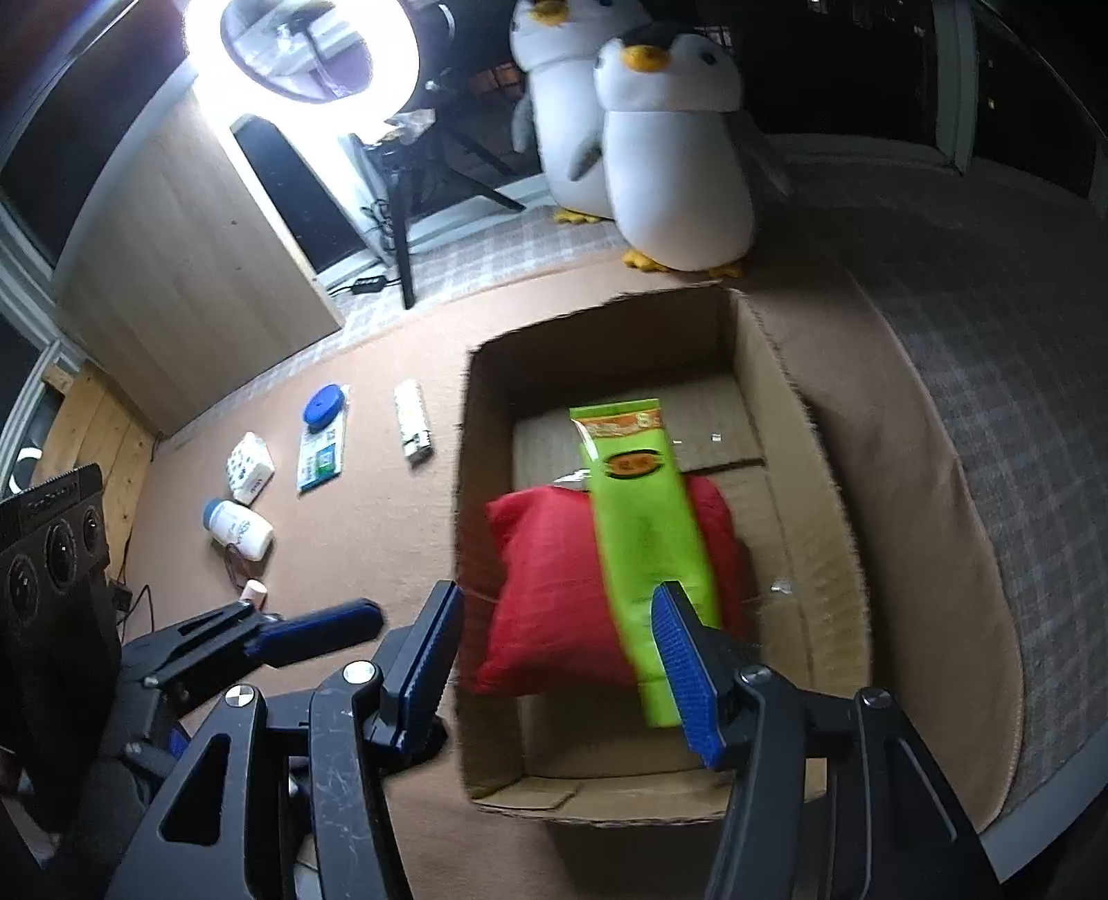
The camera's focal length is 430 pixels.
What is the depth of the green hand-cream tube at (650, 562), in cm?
18.3
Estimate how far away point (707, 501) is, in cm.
19.6
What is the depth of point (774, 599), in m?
0.195
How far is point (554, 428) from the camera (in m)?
0.286
